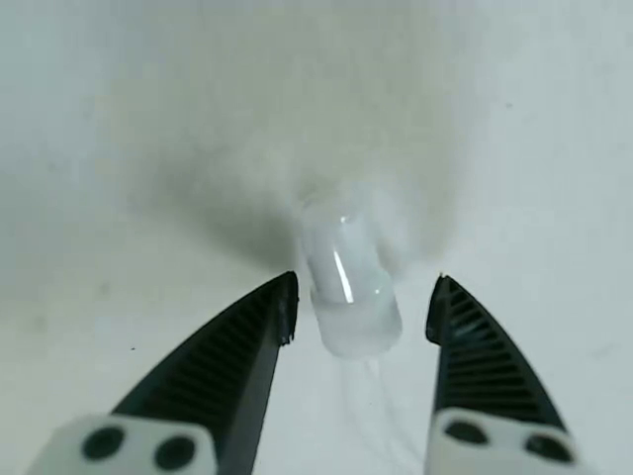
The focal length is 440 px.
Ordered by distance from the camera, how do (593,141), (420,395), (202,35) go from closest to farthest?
(202,35), (593,141), (420,395)

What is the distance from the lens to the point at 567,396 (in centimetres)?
19.8

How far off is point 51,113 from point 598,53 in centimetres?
14.5

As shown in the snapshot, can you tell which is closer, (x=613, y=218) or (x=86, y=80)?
(x=86, y=80)

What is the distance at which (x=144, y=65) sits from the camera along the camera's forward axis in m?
0.11

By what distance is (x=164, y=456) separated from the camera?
72mm

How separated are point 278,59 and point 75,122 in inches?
2.05

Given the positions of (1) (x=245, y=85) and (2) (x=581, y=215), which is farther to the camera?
(2) (x=581, y=215)

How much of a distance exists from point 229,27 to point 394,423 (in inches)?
6.40

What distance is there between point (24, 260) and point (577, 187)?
6.68 inches

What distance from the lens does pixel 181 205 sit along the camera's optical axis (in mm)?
126

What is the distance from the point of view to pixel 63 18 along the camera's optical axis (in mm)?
98

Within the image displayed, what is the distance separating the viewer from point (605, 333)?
182mm

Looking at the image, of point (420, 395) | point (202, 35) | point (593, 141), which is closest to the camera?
point (202, 35)

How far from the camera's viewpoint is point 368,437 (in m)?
0.19

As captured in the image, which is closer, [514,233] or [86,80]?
[86,80]

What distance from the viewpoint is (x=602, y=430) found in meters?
0.21

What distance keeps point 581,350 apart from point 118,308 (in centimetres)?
17.7

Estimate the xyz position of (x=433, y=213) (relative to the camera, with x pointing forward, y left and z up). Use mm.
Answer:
(143, -35, 8)

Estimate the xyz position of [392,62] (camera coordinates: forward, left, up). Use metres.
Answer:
(0.117, -0.017, 0.046)

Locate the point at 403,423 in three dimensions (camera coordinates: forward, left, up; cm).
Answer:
(19.2, -3.3, -7.9)

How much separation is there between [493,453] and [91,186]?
0.366 ft

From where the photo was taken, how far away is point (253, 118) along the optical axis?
11.7 cm
